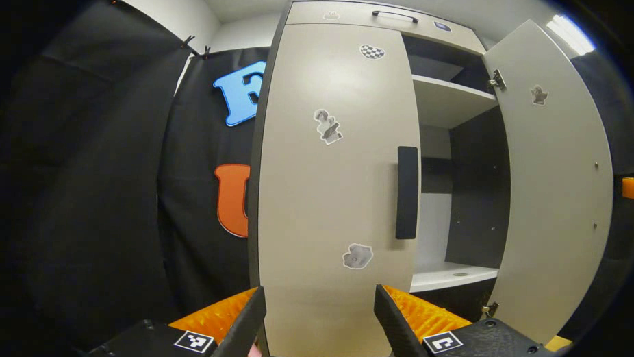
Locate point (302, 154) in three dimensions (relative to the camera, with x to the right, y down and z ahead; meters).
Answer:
(-0.021, -0.039, 0.314)

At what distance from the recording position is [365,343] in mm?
280

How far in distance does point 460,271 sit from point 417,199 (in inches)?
12.69

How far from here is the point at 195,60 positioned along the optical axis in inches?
31.15

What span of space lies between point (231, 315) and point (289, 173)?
238mm

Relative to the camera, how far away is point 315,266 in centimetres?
29.8

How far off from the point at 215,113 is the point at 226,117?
0.193 feet

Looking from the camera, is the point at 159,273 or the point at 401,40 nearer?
the point at 401,40

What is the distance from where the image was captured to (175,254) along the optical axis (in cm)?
68.3

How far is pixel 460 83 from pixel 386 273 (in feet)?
1.948

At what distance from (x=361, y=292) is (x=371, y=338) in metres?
0.122

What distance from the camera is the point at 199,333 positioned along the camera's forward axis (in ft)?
0.221

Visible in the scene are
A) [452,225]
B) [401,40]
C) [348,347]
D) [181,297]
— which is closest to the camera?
[348,347]

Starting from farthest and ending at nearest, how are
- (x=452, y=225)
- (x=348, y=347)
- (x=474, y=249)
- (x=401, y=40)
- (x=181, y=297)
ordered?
1. (x=181, y=297)
2. (x=452, y=225)
3. (x=474, y=249)
4. (x=401, y=40)
5. (x=348, y=347)

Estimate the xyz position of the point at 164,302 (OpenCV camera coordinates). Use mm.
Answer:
(-595, 512, 551)

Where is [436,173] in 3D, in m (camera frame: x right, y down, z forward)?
(0.358, -0.022, 0.589)

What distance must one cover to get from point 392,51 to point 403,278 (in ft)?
1.503

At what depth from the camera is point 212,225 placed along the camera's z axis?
28.61 inches

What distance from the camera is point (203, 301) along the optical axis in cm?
67.9

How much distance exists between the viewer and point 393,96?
321 millimetres

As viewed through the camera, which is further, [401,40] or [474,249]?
[474,249]

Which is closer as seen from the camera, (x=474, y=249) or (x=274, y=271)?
(x=274, y=271)

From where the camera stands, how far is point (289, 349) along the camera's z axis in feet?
0.933
